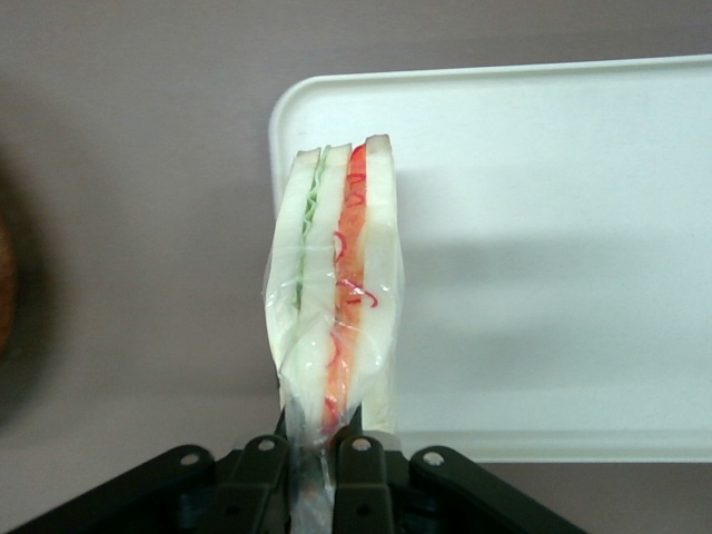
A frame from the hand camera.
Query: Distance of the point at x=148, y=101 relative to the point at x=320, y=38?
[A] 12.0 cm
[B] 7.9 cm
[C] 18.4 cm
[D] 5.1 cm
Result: [A]
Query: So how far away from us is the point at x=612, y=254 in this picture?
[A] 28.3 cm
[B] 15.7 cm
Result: [A]
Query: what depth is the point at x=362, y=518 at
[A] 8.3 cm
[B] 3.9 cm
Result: [A]
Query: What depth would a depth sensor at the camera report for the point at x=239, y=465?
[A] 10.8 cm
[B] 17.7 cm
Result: [A]
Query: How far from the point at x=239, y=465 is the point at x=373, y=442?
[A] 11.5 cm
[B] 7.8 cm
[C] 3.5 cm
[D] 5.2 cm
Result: [C]
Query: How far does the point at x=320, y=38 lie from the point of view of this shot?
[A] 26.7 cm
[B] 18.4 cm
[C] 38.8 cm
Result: [A]
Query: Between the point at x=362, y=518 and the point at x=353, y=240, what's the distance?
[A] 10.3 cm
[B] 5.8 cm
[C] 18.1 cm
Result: [A]
